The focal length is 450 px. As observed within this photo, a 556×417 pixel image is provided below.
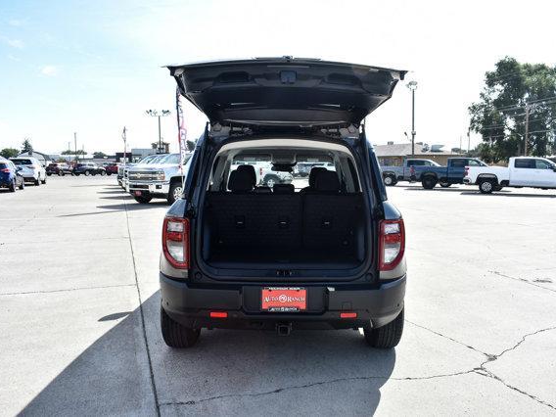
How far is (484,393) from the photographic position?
2.92m

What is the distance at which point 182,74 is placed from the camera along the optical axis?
3.06m

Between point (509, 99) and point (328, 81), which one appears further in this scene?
point (509, 99)

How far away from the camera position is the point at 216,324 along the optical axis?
10.2 ft

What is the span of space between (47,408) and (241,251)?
5.82ft

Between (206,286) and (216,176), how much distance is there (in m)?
1.67

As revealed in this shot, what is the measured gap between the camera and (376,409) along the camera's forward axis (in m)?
2.72

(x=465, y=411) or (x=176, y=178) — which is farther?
(x=176, y=178)

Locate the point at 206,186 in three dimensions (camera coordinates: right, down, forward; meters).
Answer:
(-0.55, -0.17, 3.40)

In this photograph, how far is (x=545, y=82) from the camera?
5730 cm

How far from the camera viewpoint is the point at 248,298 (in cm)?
302

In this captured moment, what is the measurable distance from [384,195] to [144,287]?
11.3ft

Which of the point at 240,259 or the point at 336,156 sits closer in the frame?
the point at 240,259

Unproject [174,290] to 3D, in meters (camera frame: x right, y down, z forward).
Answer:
(-0.71, 0.57, 3.11)

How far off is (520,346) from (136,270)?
4.87 m

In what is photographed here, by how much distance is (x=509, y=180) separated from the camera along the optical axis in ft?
76.4

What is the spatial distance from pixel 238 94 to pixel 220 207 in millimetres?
1116

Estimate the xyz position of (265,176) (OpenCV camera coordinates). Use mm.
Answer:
(-296, -773, 10833)

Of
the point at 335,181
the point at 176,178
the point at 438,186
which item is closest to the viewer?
the point at 335,181

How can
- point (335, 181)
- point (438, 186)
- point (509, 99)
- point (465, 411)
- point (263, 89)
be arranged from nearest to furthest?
1. point (465, 411)
2. point (263, 89)
3. point (335, 181)
4. point (438, 186)
5. point (509, 99)

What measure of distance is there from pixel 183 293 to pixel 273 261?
687 mm

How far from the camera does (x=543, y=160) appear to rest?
22.7 metres

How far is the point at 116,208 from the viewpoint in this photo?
15138 mm
